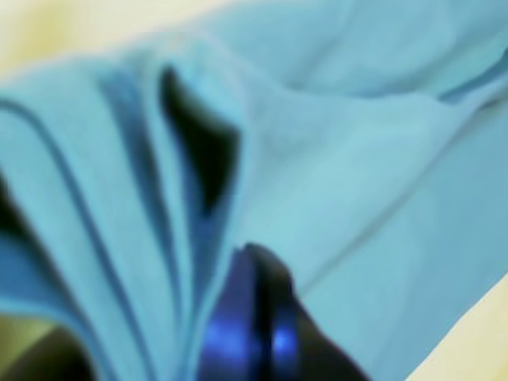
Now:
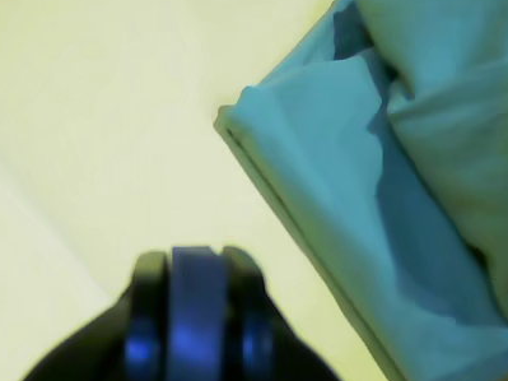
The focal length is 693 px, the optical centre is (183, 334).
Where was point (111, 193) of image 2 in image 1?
out of view
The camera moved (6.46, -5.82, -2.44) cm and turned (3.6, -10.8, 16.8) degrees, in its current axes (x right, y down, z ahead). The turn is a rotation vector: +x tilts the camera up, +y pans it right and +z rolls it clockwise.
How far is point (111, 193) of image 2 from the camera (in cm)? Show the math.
Same point in image 1: out of view, so can't triangulate
Depth by eye ≈ 24.8 cm
